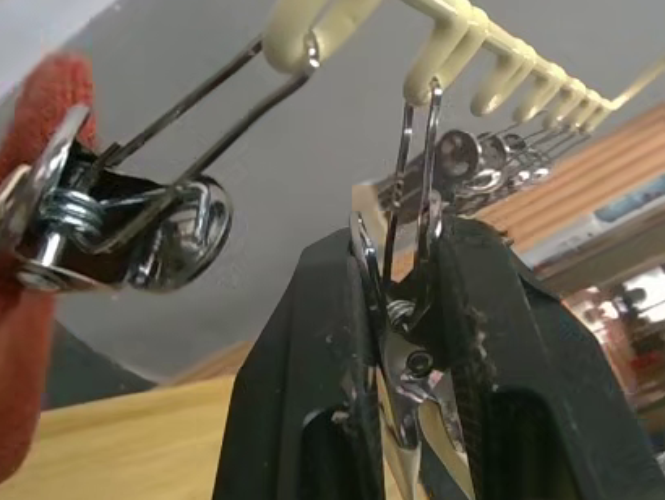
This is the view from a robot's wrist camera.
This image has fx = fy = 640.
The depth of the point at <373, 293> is 0.095 meters.
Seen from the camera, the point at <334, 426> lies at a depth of 0.066 meters.
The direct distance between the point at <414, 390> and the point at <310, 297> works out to 0.027 meters.
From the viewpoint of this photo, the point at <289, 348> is 0.075 meters away.
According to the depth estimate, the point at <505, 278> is 0.078 meters from the camera.
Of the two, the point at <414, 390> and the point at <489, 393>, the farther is the point at <414, 390>.
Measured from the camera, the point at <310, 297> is 0.081 meters away.
